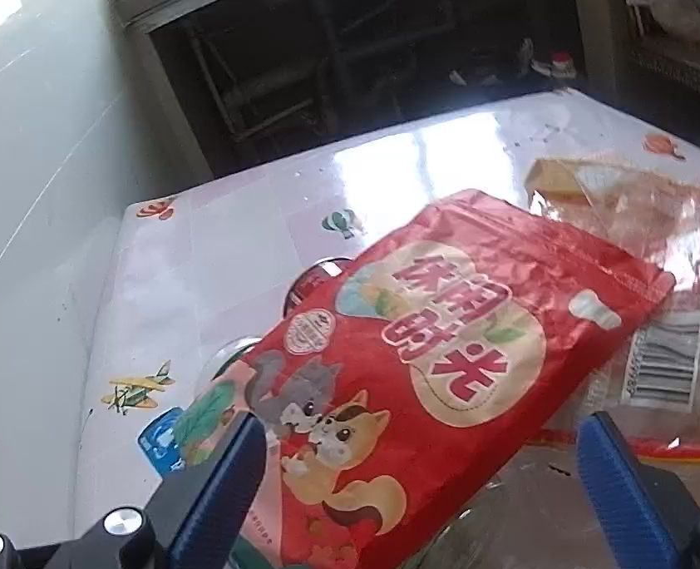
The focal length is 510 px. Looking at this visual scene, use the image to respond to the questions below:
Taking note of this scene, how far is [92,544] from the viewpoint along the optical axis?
0.066 m

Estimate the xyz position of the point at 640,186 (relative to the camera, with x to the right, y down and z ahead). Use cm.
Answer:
(13.5, -4.7, 20.8)

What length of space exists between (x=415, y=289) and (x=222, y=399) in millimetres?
102

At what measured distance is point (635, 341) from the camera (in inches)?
6.47

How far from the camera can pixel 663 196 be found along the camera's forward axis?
198 millimetres

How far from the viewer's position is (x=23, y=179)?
44.8 cm

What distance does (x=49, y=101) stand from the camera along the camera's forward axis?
54.2 centimetres

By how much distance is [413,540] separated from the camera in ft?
0.509

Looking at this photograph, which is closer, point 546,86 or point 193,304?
point 193,304

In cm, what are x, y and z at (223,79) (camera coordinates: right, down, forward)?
(-40.8, -63.3, 146.5)

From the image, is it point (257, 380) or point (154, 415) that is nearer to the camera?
point (257, 380)

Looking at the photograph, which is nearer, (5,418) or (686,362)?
(686,362)

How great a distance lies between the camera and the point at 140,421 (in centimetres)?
33.8

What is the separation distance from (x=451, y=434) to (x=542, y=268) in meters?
0.083

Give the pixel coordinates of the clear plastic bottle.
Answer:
[522, 566]

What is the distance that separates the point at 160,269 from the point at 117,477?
24.1cm

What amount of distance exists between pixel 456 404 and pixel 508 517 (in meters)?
0.072

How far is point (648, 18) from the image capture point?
850 millimetres
